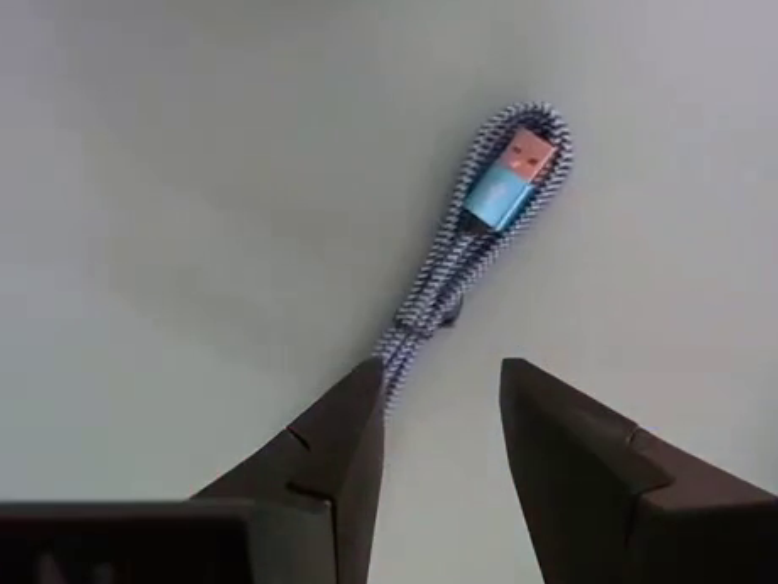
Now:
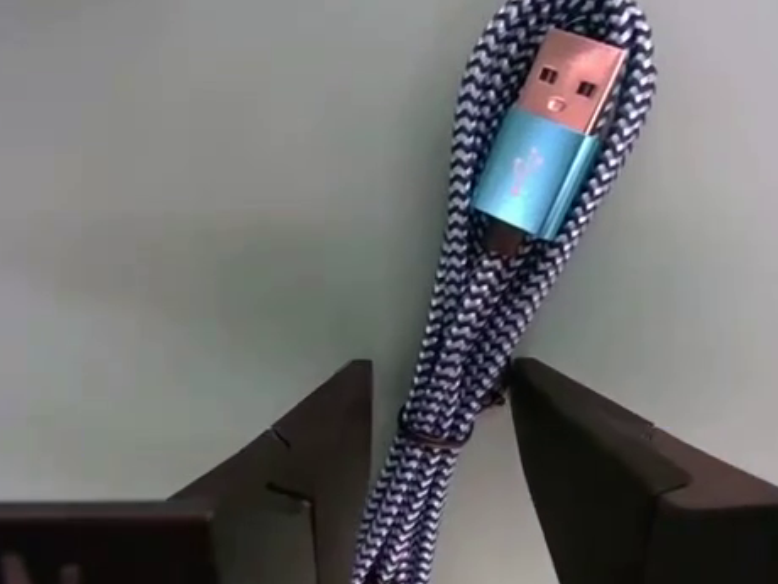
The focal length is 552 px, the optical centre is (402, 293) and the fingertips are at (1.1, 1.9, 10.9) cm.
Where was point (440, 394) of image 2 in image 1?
[422, 304]
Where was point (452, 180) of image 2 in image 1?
[455, 190]
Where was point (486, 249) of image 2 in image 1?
[465, 230]
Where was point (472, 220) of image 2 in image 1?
[461, 214]
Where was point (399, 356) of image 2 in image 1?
[399, 276]
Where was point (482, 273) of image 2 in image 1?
[461, 242]
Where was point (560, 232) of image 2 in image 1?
[506, 230]
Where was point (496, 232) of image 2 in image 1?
[473, 223]
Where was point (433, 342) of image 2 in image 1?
[425, 276]
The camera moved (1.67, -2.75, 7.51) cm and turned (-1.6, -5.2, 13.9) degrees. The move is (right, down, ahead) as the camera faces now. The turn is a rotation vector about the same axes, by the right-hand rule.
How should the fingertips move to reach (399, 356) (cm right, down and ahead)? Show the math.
Match in image 1: (399, 276)
Lens distortion: small
Without the rotation = (399, 276) rotated by (1.6, 5.2, -13.9) degrees = (443, 256)
Disparity in y = 256 - 356 = -100 px
Pixels from centre = 256 - 293 = -37 px
Depth = (focal length * move down - pixels from centre * move ahead) / disparity = (552 * (-2.75) - (-37) * 7.51) / (-100) = (-1518 - (-277.87)) / (-100) = -1240.13 / (-100) = 12.4 cm
Right of the camera = (x - centre x) * depth / focal length = (399 - 402) * 12.4 / 552 = -0.1 cm
Down from the camera = (y - centre y) * depth / focal length = (356 - 293) * 12.4 / 552 = 1.4 cm
Offset = (right, down, depth) - fingertips = (-0.1, 1.4, 12.4) - (1.1, 1.9, 10.9) = (-1.2, -0.5, 1.5) cm
Between the fingers? no
